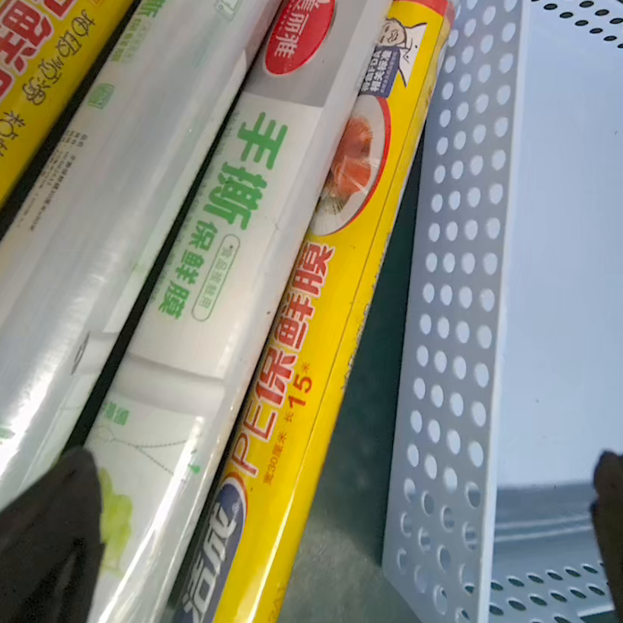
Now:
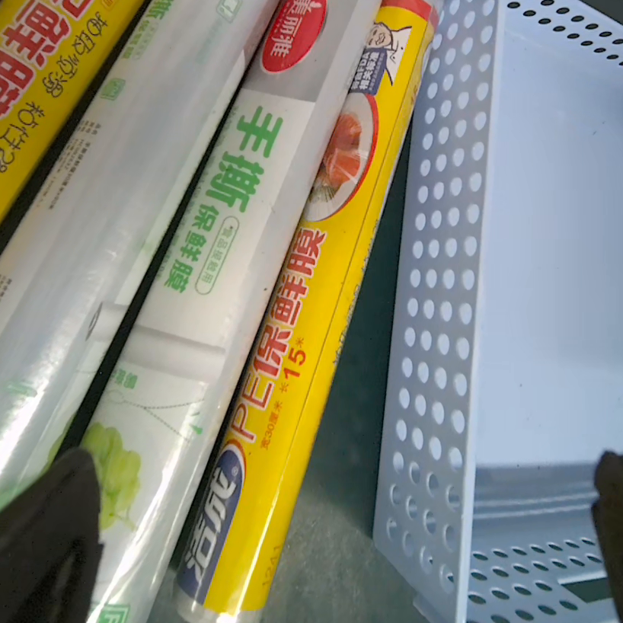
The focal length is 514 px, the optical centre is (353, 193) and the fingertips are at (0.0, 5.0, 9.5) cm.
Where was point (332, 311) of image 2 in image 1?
[340, 333]
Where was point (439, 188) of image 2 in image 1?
[454, 197]
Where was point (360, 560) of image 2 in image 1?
[368, 590]
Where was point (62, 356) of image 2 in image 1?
[44, 393]
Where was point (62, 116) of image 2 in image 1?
[45, 127]
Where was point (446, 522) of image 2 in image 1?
[462, 561]
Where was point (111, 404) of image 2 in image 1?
[100, 441]
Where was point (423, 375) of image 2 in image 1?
[437, 398]
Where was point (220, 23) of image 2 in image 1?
[219, 21]
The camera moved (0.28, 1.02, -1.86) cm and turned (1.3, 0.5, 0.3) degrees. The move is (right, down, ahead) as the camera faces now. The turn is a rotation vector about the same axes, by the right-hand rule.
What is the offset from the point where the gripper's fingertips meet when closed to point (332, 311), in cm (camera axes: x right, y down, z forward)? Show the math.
In image 1: (340, 333)
Lens distortion: small
With the camera's turn undone = (340, 333) rotated by (-1.3, -0.5, -0.3) degrees = (336, 346)
Disparity in y = 346 − 311 = 35 px
Pixels from centre = 346 − 193 = 153 px
Depth = (focal length × move down − pixels from centre × move ahead) ÷ disparity = (514 × 1.02 − 153 × (-1.86)) ÷ 35 = (524.28 − (-284.58)) ÷ 35 = 808.86 ÷ 35 = 23.1 cm
Right of the camera ≈ -1.0 cm
Down from the camera ≈ 5.0 cm
From the fingertips = (right, down, depth) − fingertips = (-1.0, 5.0, 23.1) − (0.0, 5.0, 9.5) = (-1.0, 0.0, 13.6) cm
Is that point where the fingertips would close? no
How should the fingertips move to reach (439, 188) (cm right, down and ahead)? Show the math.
In image 1: (454, 197)
Lens distortion: small
With the camera's turn undone = (454, 197) rotated by (-1.3, -0.5, -0.3) degrees = (449, 208)
Disparity in y = 208 − 188 = 20 px
Pixels from centre = 208 − 193 = 15 px
Depth = (focal length × move down − pixels from centre × move ahead) ÷ disparity = (514 × 1.02 − 15 × (-1.86)) ÷ 20 = (524.28 − (-27.9)) ÷ 20 = 552.18 ÷ 20 = 27.6 cm
Right of the camera = (x − centre x) × depth ÷ focal length = (439 − 353) × 27.6 ÷ 514 = 4.6 cm
Down from the camera = (y − centre y) × depth ÷ focal length = (188 − 193) × 27.6 ÷ 514 = -0.3 cm
From the fingertips = (right, down, depth) − fingertips = (4.6, -0.3, 27.6) − (0.0, 5.0, 9.5) = (4.6, -5.3, 18.1) cm
Is that point where the fingertips would close? no
